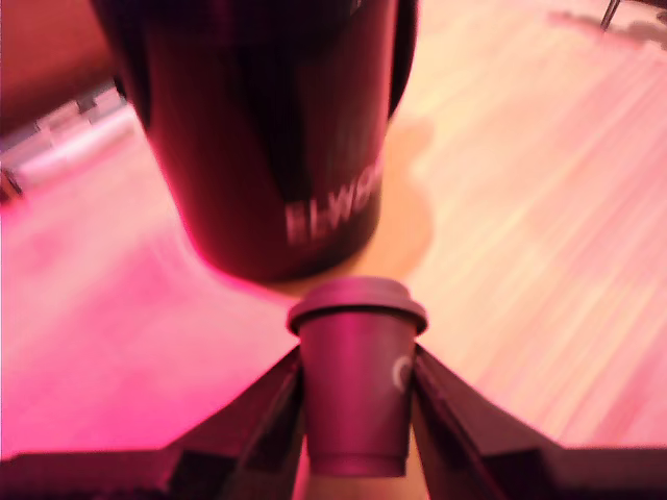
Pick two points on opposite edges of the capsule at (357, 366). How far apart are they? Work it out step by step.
Physical size ≈ 4.1 cm
Opposite edges: (357, 277), (357, 477)
Size in the image = 477 − 277 = 200 px
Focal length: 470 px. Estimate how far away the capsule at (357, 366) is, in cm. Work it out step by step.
Distance = focal length × physical size / size in the image = 470 × 4.1 / 200 = 9.6 cm
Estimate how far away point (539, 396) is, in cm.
14.6
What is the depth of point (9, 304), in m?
0.173
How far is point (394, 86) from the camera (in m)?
0.200
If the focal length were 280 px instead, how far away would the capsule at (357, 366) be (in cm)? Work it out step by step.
Distance = focal length × physical size / size in the image = 280 × 4.1 / 200 = 5.7 cm
